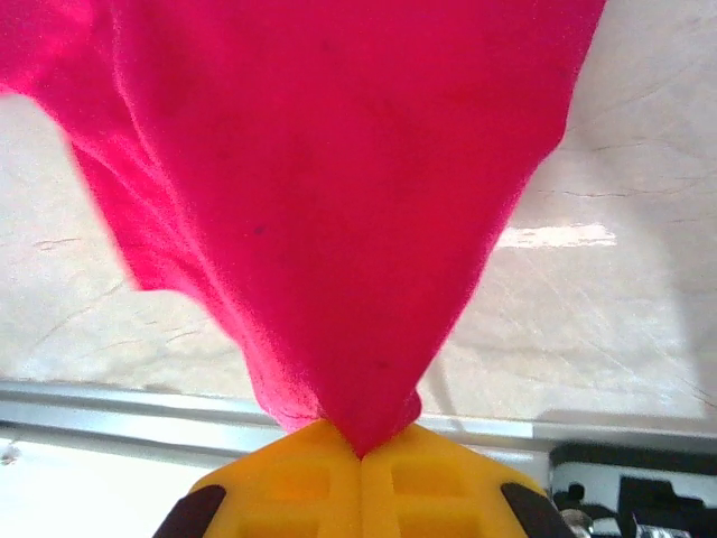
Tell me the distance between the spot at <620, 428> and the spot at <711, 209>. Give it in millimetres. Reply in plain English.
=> Measured point to point, the spot at <620, 428> and the spot at <711, 209> are 90 millimetres apart.
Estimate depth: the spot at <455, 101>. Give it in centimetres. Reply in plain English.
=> The range from the camera to the spot at <455, 101> is 12.7 centimetres.
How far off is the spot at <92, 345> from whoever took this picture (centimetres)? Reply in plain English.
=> The range from the camera to the spot at <92, 345> is 24.6 centimetres.
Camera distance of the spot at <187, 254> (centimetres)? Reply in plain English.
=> The camera is separated from the spot at <187, 254> by 18.6 centimetres.
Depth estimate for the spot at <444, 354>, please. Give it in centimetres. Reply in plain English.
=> Looking through the camera, the spot at <444, 354> is about 17.9 centimetres away.
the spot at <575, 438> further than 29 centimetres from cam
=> no
